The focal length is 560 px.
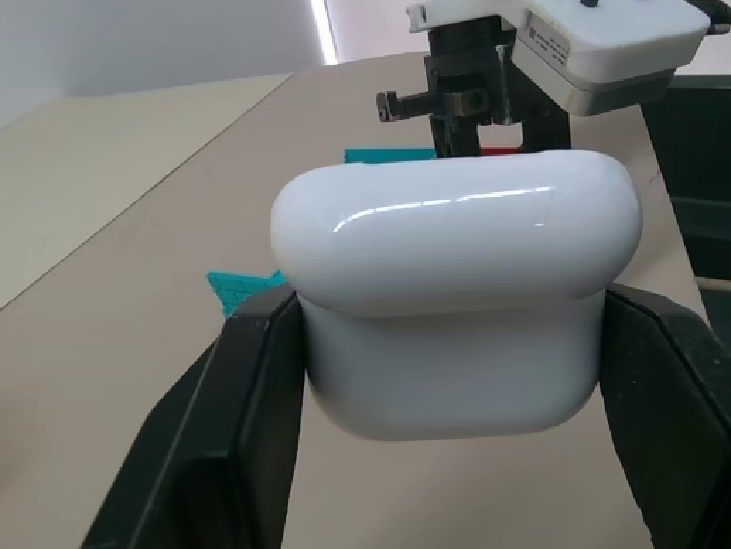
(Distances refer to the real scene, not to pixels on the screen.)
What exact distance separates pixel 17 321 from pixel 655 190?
0.372 m

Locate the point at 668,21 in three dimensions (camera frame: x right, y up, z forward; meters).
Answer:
(0.085, 0.071, 0.150)

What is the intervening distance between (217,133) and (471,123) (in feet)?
1.293

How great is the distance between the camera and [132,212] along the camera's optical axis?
43.6 cm

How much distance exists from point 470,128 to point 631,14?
0.282ft

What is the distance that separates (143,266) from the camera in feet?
1.178

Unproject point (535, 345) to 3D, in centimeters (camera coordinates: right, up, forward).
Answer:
(2.6, -1.1, 8.6)

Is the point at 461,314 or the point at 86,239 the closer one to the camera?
the point at 461,314

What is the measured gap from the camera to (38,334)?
316 millimetres

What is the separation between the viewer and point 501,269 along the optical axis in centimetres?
7.3

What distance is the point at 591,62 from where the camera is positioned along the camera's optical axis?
0.480ft

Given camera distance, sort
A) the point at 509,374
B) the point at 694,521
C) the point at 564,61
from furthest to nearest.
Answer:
1. the point at 564,61
2. the point at 509,374
3. the point at 694,521

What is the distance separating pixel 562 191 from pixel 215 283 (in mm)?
215

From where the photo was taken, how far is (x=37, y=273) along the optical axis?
1.241 ft

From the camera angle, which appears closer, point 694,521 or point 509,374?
point 694,521

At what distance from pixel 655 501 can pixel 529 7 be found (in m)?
0.139

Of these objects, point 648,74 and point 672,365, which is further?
point 648,74

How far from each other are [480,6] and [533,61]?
1.15 inches

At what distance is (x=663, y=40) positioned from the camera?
5.81 inches

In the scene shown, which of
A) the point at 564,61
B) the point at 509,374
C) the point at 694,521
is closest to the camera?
the point at 694,521

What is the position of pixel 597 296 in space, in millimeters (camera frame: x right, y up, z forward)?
(36, -3, 85)

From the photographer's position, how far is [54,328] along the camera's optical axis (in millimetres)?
317

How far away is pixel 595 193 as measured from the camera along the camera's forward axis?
7.2cm
